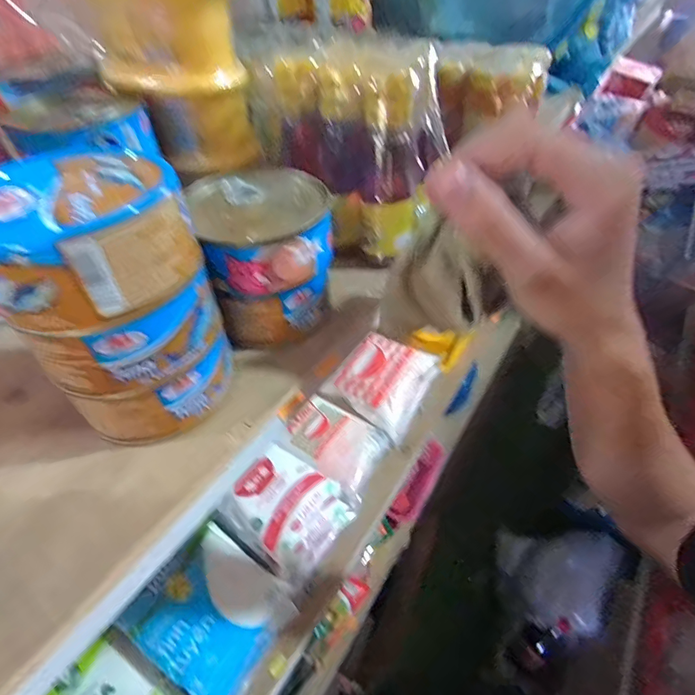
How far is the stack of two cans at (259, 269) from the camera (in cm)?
25.4
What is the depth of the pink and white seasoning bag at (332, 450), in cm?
64.4
